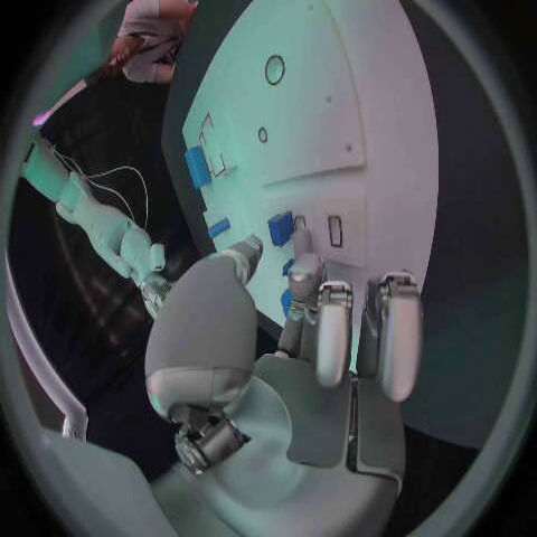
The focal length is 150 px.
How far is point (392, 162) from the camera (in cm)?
7.1
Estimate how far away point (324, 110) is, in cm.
8.0
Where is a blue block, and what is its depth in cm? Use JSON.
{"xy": [196, 162], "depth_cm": 21.7}
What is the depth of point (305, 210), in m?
0.14
